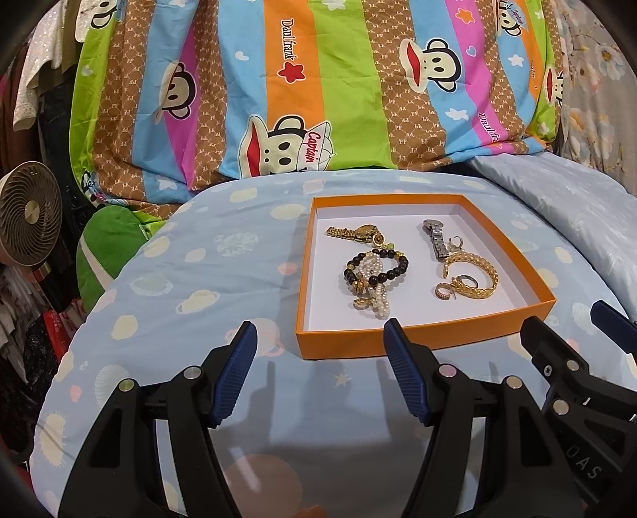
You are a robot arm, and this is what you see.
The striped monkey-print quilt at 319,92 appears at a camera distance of 49 centimeters.
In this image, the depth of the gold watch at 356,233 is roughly 27 centimeters.
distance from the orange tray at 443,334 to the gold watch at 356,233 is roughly 16 centimeters
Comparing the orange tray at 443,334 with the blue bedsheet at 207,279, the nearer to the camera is the orange tray.
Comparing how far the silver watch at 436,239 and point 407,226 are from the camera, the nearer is the silver watch at 436,239.
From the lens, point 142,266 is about 27 centimeters away.
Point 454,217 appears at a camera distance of 30 centimeters.
